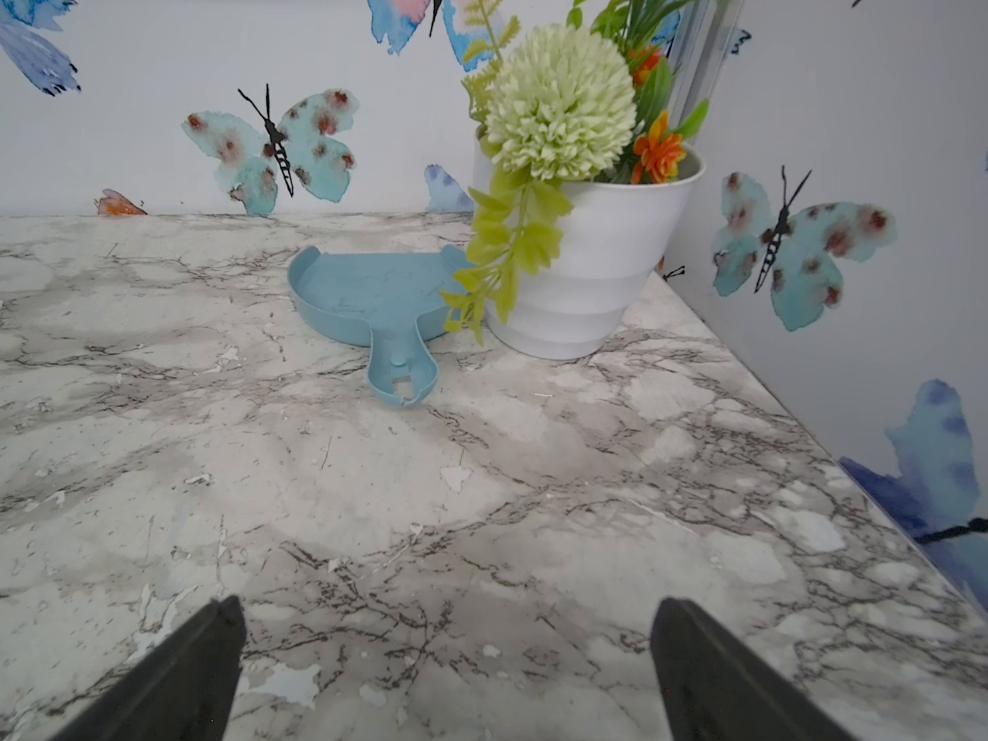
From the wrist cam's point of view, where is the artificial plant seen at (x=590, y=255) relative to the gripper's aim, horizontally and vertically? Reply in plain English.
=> Roughly 0.077 m to the right and 0.036 m up.
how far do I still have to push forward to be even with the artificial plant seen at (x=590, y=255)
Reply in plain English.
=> Around 0.169 m forward.
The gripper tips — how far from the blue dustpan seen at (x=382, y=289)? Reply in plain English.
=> 0.277 m from the fingertips.
